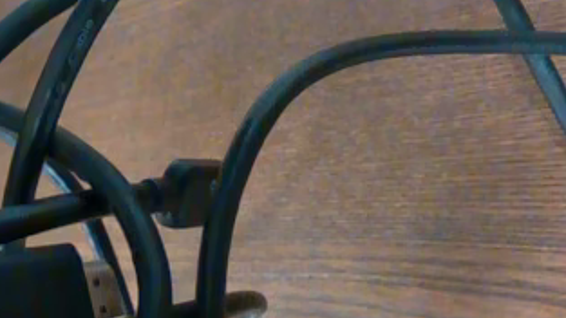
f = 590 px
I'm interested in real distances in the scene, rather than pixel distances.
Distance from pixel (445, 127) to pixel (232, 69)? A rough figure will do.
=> 0.12 m
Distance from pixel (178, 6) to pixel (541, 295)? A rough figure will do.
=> 0.24 m
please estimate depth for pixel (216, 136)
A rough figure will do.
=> 0.29 m
